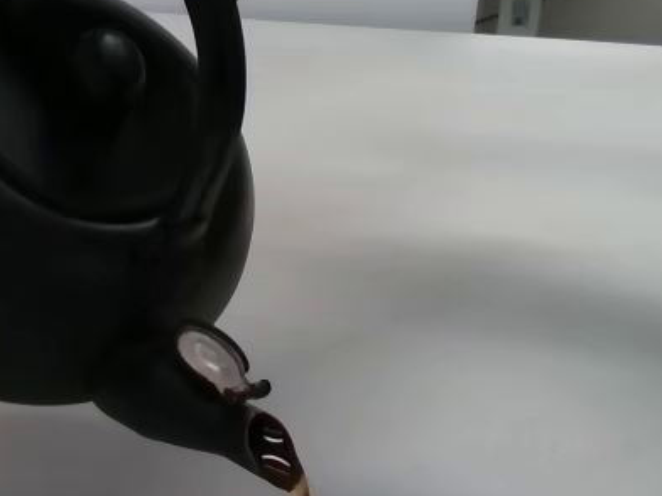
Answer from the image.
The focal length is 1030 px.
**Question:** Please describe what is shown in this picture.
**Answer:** A dark, rounded kettle with a spout is seen up close above a plain white surface, with brown liquid at the tip of its spout.

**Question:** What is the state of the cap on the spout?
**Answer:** It is flipped open.

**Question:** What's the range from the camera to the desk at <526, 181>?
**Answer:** 57.5 centimeters or so.

